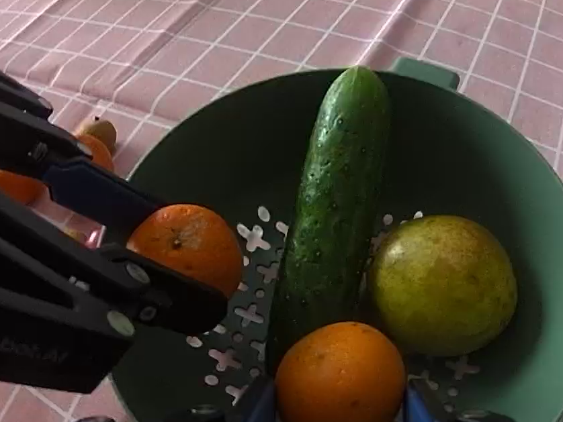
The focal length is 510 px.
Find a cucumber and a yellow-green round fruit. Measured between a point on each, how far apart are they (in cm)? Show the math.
Cucumber: pixel (328, 246), depth ≈ 21.0 cm
Yellow-green round fruit: pixel (443, 282), depth ≈ 19.7 cm
Difference across the image ≈ 4.8 cm
Depth difference = 21.0 - 19.7 = 1.3 cm
Straight-line distance = √(difference across the image² + depth difference²) = √(4.8² + 1.3²) = 5.0 cm
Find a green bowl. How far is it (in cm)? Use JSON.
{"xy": [234, 158], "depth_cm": 24.0}
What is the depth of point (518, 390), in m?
0.194
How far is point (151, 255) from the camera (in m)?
0.160
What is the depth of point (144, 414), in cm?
16.4
